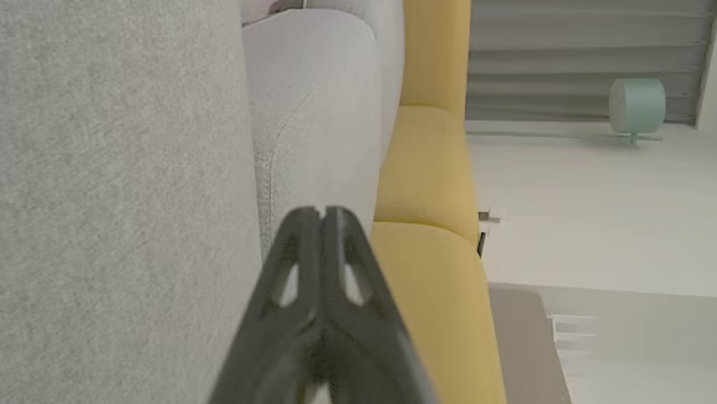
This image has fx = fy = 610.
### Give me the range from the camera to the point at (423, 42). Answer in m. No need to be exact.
2.8 m

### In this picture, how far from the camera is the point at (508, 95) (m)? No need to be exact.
3.7 m

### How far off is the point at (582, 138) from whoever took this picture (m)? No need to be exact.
3.4 m

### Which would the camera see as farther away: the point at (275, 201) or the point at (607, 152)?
the point at (607, 152)

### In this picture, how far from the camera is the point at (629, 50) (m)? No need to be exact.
3.5 m

